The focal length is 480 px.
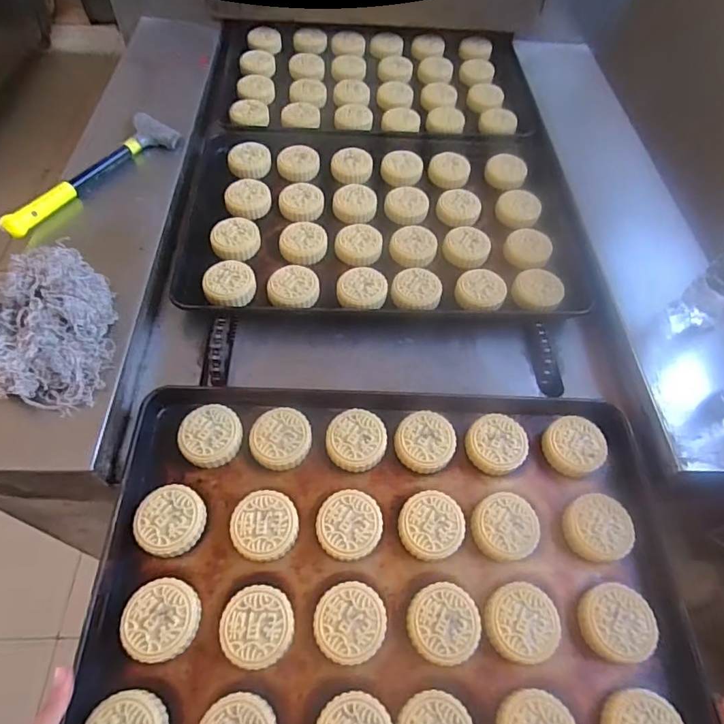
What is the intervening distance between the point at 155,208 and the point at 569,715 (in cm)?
81.0

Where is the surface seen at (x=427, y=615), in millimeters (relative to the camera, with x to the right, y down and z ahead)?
(66, 254, 483)

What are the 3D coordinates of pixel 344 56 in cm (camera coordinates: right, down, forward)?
(-3.6, -64.4, 101.6)

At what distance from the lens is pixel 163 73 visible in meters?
0.915

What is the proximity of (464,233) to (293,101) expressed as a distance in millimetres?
466

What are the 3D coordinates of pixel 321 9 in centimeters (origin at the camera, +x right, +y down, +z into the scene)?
(-8.9, -76.7, 104.9)

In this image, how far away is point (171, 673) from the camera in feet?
1.529

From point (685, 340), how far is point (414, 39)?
863mm

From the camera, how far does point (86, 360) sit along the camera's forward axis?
0.559 meters

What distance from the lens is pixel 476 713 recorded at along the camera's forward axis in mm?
456

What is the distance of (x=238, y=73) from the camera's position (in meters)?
0.969

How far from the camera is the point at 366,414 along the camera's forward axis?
584 millimetres

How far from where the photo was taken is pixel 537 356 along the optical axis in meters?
0.680

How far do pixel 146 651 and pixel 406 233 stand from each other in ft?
2.018

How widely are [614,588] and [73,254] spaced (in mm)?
728

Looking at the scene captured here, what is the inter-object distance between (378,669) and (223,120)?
906mm

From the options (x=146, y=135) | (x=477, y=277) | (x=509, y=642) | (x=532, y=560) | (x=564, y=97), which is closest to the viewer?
(x=509, y=642)

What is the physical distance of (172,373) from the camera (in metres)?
0.621

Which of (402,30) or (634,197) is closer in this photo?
(634,197)

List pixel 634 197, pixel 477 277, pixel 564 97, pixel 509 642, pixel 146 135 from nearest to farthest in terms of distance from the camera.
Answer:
pixel 509 642 → pixel 477 277 → pixel 146 135 → pixel 634 197 → pixel 564 97

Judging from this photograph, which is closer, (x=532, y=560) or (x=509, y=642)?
(x=509, y=642)

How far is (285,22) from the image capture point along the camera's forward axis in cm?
106.0

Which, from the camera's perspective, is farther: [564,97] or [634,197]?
[564,97]
